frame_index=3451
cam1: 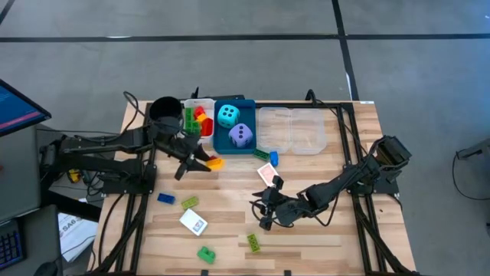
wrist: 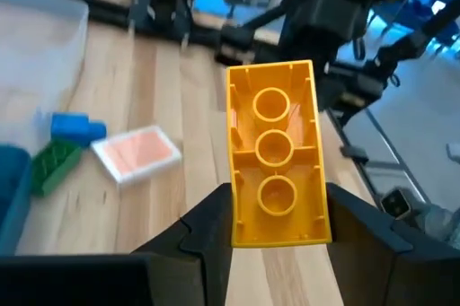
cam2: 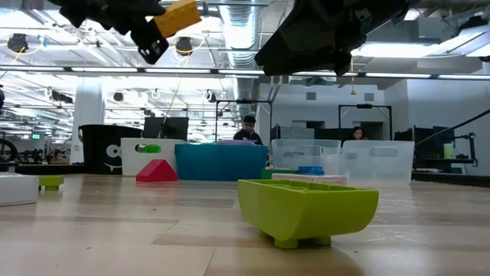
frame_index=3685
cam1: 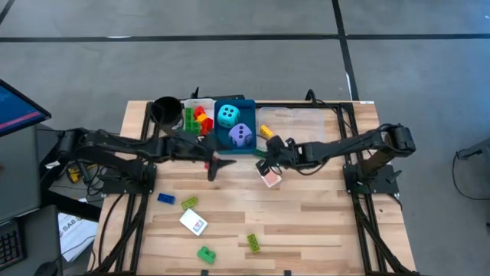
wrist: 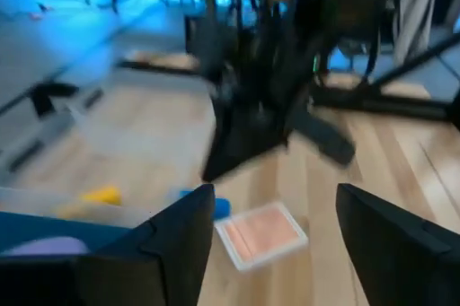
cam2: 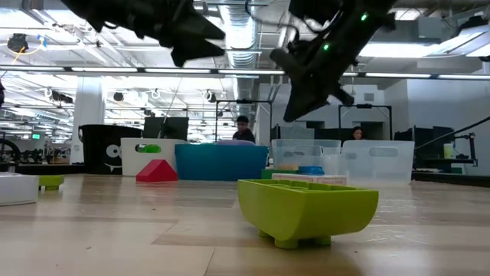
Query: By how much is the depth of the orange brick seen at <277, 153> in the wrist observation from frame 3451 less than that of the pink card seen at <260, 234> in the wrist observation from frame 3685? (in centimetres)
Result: 24.5 cm
